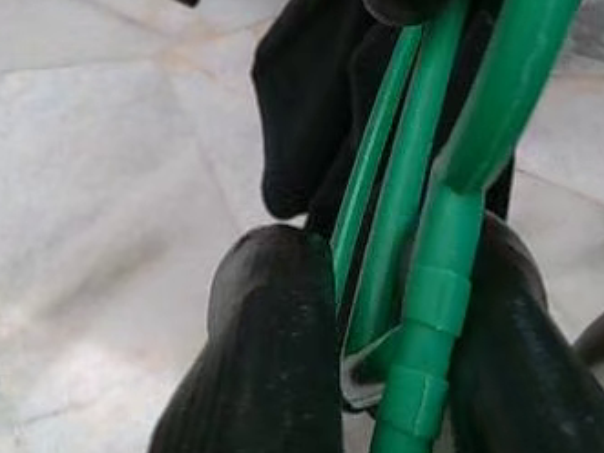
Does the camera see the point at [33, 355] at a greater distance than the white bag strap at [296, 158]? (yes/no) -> no white bag strap visible
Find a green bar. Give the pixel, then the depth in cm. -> [402, 327], 7 centimetres
